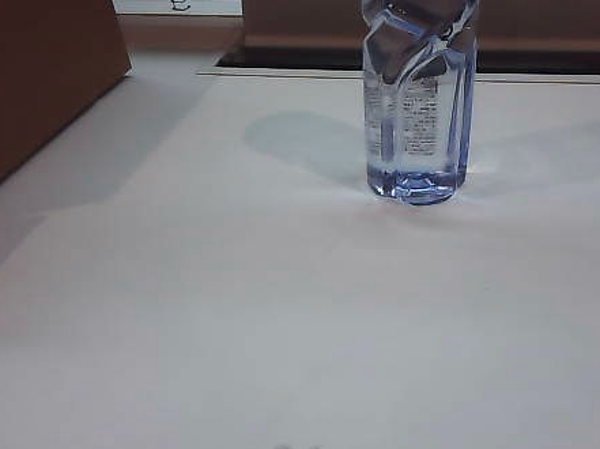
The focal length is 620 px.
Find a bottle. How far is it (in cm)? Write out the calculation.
Pixel: (419, 78)
Endpoints: (362, 53), (476, 53)
Span in the image = 476 − 362 = 114 px
Physical span ≈ 6.0 cm
Depth = focal length × physical span ÷ span in the image = 620 × 6.0 ÷ 114 = 32.6 cm
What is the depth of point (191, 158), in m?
0.421
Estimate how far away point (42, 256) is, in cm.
33.7
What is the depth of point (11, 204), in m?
0.380
